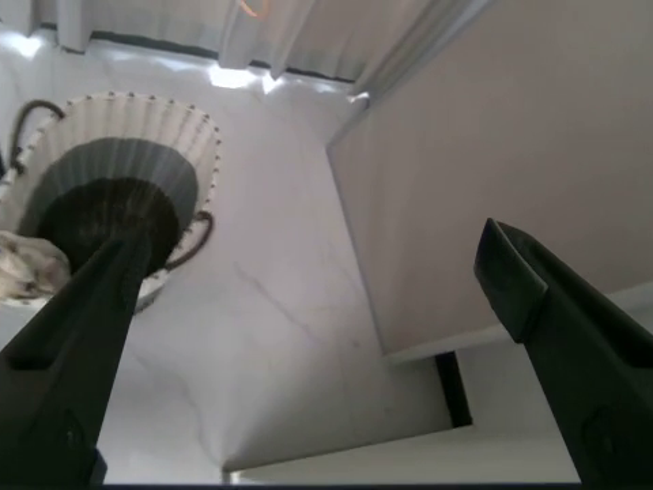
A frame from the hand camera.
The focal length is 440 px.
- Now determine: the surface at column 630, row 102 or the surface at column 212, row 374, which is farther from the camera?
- the surface at column 212, row 374
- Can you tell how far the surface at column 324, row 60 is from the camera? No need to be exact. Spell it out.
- one hundred sixty-eight centimetres
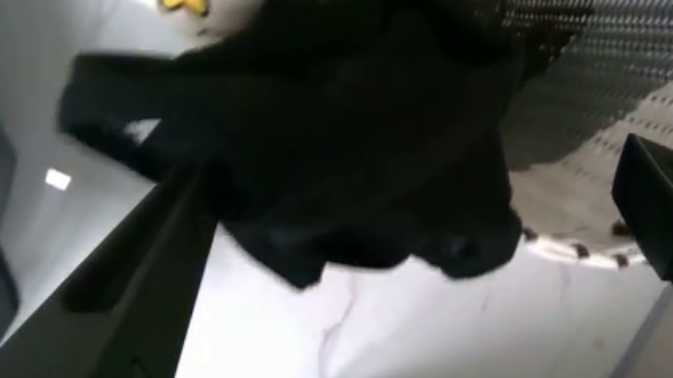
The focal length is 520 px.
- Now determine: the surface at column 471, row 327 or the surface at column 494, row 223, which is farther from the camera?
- the surface at column 471, row 327
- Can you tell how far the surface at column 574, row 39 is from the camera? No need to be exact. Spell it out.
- fifty-five centimetres
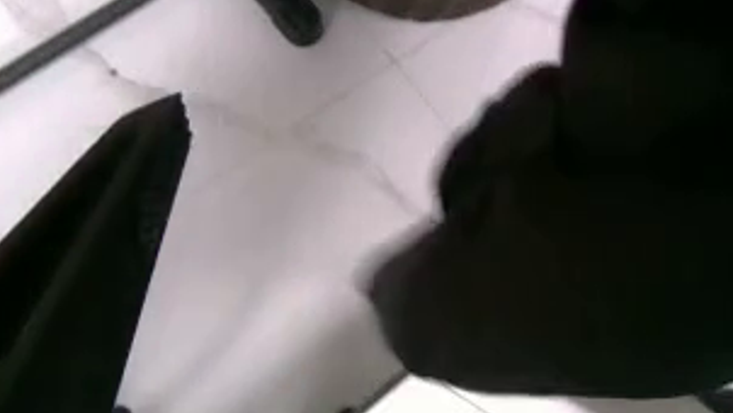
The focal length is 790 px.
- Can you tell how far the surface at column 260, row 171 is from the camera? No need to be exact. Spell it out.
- seventy-eight centimetres
